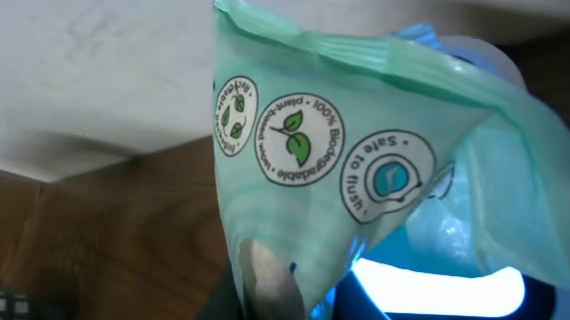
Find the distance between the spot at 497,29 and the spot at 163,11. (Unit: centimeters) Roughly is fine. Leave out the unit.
18
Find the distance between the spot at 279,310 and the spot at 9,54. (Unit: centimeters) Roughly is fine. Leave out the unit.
31
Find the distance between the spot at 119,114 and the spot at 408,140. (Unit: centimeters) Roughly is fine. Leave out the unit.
33
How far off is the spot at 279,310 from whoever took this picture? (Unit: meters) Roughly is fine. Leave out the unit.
0.06
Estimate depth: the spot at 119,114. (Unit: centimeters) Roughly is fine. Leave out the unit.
33
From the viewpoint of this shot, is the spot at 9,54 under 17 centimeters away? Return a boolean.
False
